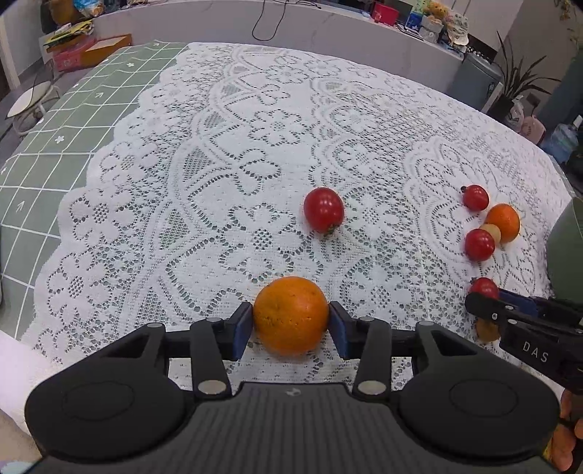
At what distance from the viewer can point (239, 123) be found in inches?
10.55

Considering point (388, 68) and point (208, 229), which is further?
point (388, 68)

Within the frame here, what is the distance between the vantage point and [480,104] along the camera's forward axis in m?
1.20

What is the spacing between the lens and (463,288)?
211 millimetres

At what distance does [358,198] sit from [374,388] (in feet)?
0.66

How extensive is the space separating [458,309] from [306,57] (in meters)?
0.44

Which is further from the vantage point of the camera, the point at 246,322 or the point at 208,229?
the point at 208,229

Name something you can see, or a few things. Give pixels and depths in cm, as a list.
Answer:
- orange [290, 315]: 13.2 cm

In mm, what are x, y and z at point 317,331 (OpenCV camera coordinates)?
(13, 45, 135)

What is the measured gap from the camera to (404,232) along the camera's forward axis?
22.9 cm

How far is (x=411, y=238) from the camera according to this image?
22.8cm

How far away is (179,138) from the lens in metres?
0.24

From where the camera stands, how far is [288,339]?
132 millimetres

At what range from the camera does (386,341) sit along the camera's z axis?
8.6 cm

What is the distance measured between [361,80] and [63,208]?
1.448 feet

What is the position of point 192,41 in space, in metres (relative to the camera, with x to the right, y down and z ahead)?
(-0.614, -1.239, 1.241)

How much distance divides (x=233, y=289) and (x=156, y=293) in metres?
0.06

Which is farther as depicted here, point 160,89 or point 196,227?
point 160,89
